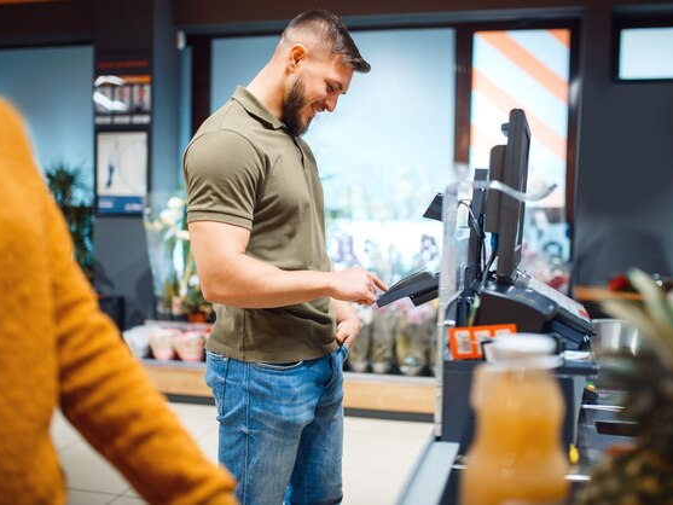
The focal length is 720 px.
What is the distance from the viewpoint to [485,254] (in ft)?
5.67

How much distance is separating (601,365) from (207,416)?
11.1 ft

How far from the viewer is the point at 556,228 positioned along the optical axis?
16.4ft

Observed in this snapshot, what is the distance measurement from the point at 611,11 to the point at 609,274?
1754 millimetres

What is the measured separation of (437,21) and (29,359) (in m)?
4.90

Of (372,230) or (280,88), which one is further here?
(372,230)

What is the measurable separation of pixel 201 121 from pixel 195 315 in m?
1.69

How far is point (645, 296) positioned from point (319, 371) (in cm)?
122

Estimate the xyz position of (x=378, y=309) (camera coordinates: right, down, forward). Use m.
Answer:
(0.25, 0.34, 4.31)

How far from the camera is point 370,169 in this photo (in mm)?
4946

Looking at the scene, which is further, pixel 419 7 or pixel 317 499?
pixel 419 7

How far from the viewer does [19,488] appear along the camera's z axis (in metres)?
0.73

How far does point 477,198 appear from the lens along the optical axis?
1.63m

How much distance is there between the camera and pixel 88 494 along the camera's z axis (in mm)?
3126

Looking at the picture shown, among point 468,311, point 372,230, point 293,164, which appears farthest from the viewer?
point 372,230

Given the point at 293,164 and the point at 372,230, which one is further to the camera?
the point at 372,230

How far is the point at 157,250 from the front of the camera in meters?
4.83

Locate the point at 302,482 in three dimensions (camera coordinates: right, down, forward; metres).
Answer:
(-0.09, 0.64, 1.99)

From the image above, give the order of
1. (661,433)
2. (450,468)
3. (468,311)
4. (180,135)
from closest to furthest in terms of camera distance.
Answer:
(661,433), (450,468), (468,311), (180,135)

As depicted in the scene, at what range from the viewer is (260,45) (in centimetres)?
554

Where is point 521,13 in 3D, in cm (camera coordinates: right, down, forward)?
(127, -164, 495)

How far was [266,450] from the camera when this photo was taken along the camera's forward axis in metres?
1.77

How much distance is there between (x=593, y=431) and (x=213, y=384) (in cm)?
94
